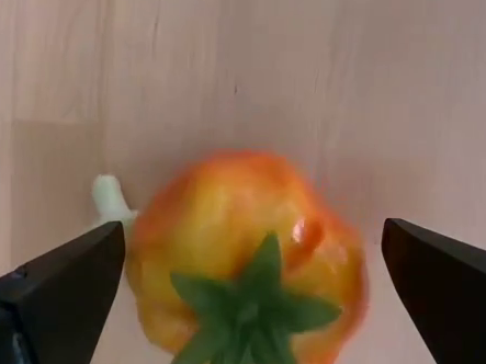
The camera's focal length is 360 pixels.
The distance from the fingertips to the orange pepper near (241, 196) is 1.9 cm.
